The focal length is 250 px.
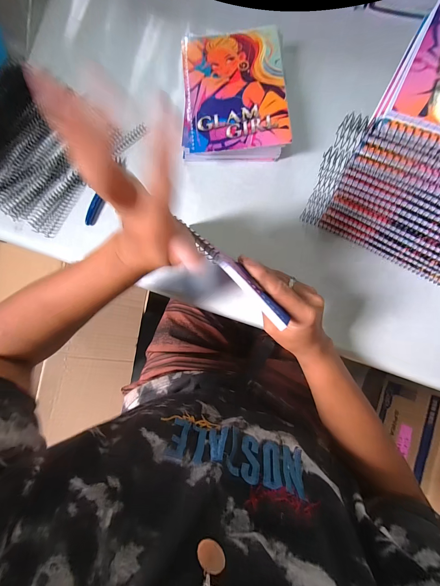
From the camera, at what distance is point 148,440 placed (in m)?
0.221

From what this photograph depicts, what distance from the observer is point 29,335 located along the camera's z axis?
0.786 feet

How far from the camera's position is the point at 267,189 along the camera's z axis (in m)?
0.392

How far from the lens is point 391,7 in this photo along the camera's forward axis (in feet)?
1.366

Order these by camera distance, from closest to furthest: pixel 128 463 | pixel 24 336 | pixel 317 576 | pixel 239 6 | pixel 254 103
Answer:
pixel 317 576 < pixel 128 463 < pixel 24 336 < pixel 254 103 < pixel 239 6

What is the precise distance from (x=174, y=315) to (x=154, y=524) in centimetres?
39.9

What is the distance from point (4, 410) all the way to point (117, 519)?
12.6 centimetres

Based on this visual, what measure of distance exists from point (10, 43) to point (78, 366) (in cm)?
62.9

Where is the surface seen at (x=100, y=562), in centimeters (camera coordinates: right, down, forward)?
(-6.3, 14.2, 13.4)

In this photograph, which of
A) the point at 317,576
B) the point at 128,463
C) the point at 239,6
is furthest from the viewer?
the point at 239,6

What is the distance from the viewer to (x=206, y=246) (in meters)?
0.235

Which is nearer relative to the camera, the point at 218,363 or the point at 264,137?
the point at 264,137

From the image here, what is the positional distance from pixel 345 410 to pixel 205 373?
0.235m

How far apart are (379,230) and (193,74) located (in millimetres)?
350

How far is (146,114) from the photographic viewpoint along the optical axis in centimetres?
42.6

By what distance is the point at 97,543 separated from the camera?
0.141 meters

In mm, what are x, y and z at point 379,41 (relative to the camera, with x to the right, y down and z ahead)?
(250, -393, 397)

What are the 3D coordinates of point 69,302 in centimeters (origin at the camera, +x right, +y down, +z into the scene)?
(-14.5, 0.9, 24.4)

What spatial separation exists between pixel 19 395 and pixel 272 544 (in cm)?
22.8

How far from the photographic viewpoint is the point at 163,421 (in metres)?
0.247

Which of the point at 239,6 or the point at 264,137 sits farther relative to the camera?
the point at 239,6

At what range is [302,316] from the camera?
0.789 feet
